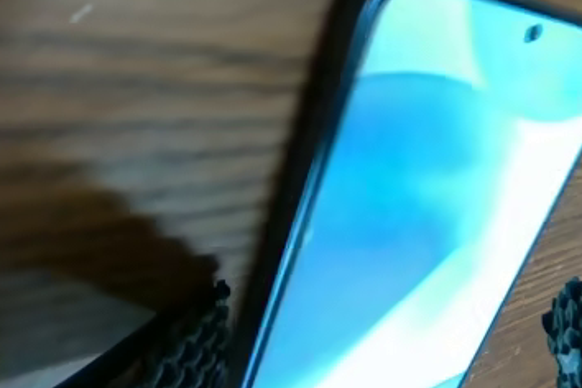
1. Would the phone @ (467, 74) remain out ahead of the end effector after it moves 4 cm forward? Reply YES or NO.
NO
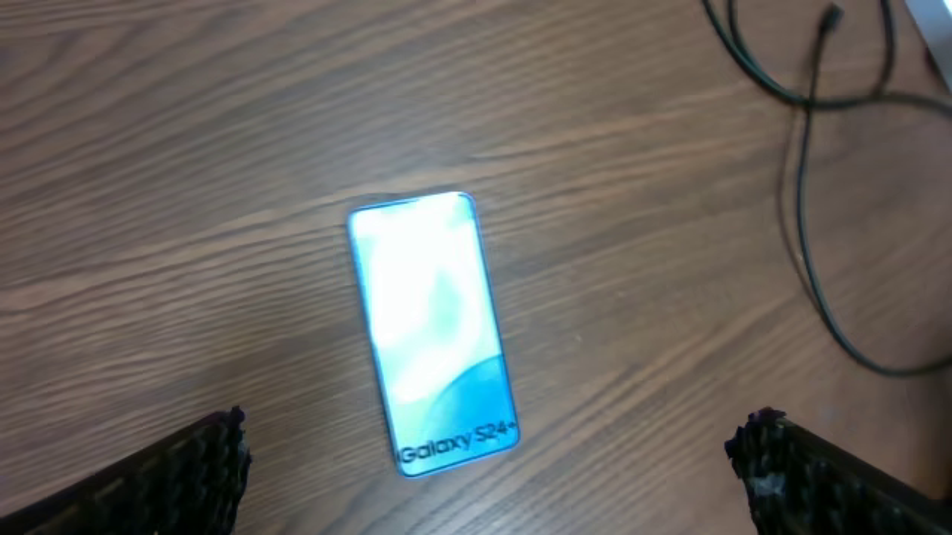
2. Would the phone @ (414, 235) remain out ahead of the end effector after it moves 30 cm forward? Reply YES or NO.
NO
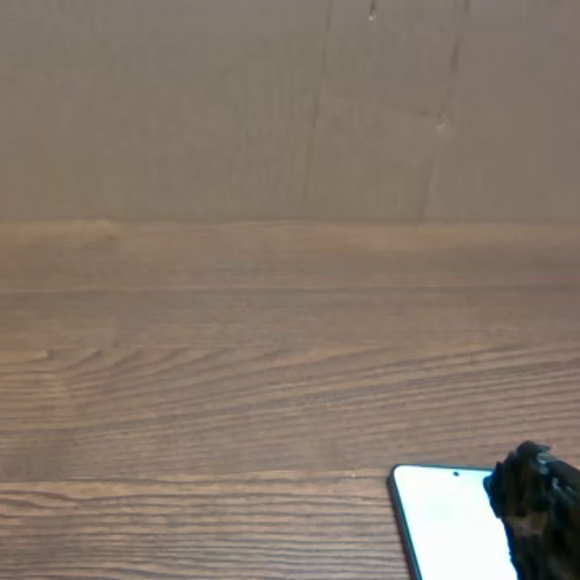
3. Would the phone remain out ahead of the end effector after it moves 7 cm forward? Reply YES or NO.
YES
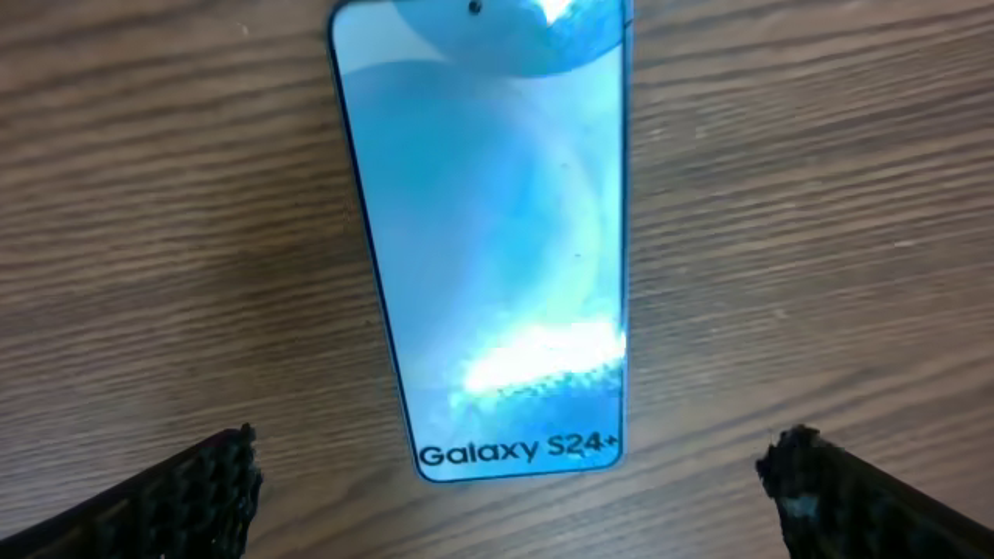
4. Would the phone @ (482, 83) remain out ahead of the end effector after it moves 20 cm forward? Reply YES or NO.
NO
